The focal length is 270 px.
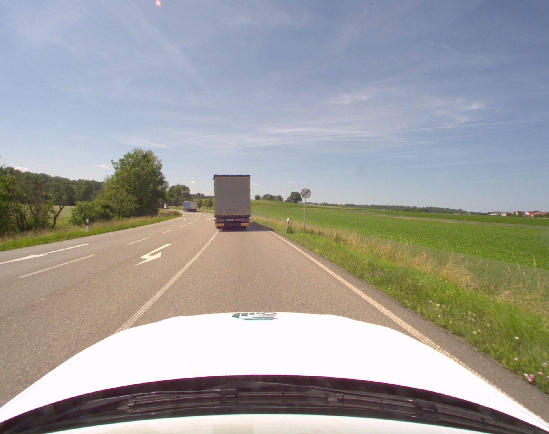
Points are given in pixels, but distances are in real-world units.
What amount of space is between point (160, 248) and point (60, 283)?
5.40m

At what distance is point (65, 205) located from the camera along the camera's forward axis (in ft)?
81.1

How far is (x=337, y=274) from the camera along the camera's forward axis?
6.70 m

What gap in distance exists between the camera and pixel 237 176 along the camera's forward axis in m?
18.6

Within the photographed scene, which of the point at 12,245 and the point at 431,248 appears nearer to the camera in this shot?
the point at 12,245

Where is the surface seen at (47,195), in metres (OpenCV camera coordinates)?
(-19.70, -1.84, 22.07)

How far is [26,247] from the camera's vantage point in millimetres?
11016

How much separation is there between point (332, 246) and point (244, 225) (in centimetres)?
936

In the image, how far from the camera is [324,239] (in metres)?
13.3

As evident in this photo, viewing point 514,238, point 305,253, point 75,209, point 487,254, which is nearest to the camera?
point 305,253

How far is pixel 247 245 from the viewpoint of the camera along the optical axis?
459 inches

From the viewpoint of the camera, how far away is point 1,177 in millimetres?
18107

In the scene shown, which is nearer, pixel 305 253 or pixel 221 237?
pixel 305 253

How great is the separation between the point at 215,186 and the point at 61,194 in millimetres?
17299

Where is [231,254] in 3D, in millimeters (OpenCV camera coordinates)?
(-1500, 1264, 9267)

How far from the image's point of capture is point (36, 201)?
68.8 feet

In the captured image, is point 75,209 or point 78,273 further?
point 75,209

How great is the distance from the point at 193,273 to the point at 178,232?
1303cm

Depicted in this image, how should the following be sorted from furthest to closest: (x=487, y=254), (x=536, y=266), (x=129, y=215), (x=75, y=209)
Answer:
(x=129, y=215) → (x=75, y=209) → (x=487, y=254) → (x=536, y=266)

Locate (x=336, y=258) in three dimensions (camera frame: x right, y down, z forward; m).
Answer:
(1.79, 1.21, 8.46)

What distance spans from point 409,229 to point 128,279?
4922 centimetres

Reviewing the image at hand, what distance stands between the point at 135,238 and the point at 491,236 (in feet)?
149

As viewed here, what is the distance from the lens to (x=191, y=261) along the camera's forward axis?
26.5 feet
